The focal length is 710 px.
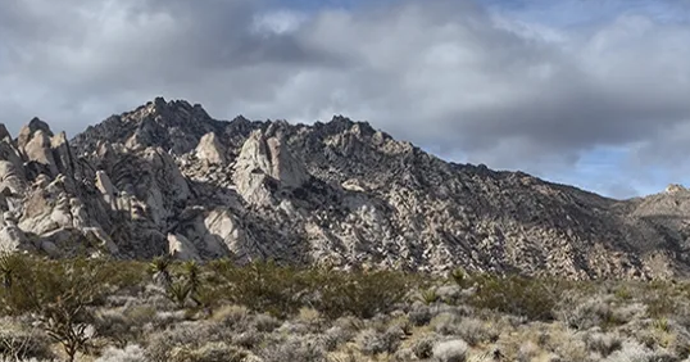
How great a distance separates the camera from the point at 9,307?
19554 millimetres

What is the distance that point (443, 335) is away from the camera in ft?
56.6

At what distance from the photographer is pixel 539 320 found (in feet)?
75.2

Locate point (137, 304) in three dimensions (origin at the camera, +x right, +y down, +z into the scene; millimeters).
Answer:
(-6025, 3727, 21331)

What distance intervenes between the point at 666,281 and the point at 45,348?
3290 cm

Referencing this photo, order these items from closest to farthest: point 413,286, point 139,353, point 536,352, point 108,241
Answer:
point 139,353, point 536,352, point 413,286, point 108,241

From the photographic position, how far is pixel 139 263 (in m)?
34.9

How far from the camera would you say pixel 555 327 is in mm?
20062

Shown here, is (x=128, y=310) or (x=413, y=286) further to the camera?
(x=413, y=286)

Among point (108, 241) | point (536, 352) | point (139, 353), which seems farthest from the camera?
point (108, 241)

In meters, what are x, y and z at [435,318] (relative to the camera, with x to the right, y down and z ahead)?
(2.65, 4.02, 20.13)

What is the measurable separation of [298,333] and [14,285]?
8695 mm

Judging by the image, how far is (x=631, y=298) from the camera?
90.8 feet

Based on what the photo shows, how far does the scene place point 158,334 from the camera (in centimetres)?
1629

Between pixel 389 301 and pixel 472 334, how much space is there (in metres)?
6.66

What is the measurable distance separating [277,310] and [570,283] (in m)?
18.5

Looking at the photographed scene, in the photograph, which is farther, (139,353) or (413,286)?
(413,286)

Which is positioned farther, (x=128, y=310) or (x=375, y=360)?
(x=128, y=310)

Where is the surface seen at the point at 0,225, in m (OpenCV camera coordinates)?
(-34.18, 4.85, 74.83)

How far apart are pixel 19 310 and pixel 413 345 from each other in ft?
35.2

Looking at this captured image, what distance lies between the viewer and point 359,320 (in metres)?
20.9

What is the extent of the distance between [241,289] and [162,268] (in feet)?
18.8

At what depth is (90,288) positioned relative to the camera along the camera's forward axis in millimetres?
20408
